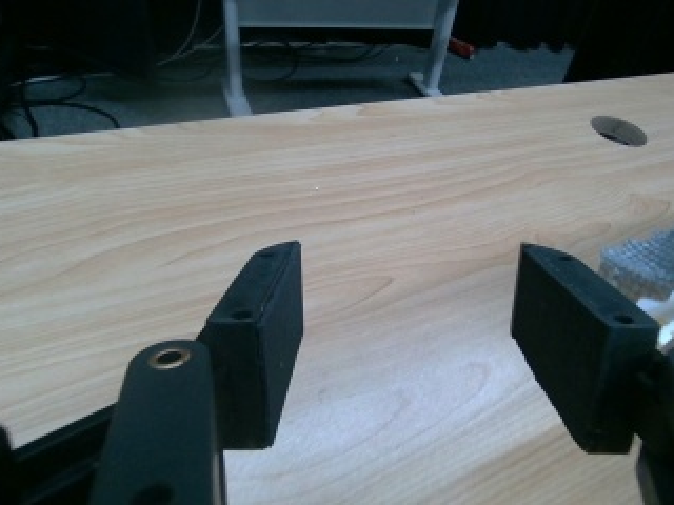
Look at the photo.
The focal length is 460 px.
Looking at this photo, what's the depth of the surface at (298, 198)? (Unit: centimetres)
28.1 cm
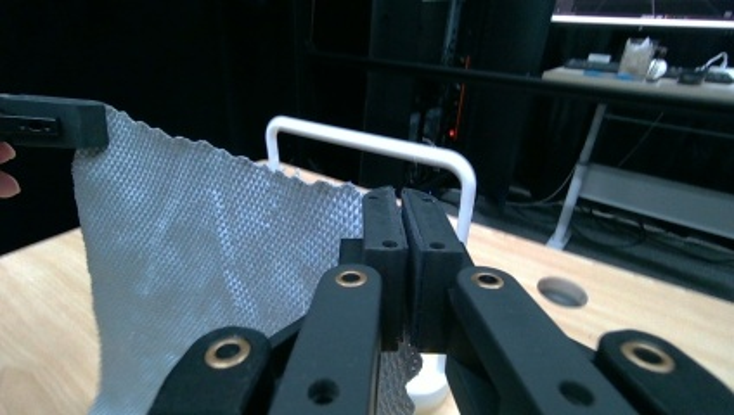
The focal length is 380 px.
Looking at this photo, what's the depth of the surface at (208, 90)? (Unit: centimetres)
129.6 cm
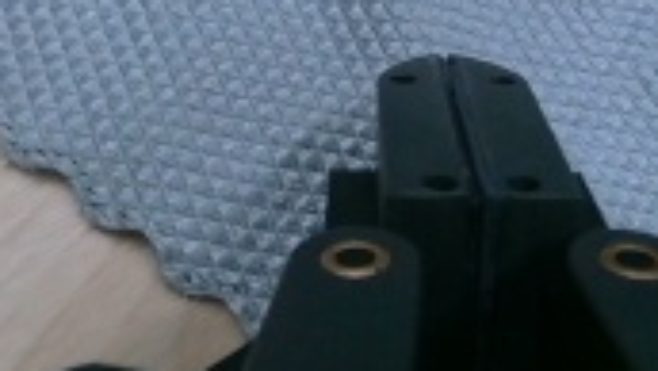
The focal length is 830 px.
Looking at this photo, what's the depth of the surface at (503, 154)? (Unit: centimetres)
8.1 cm
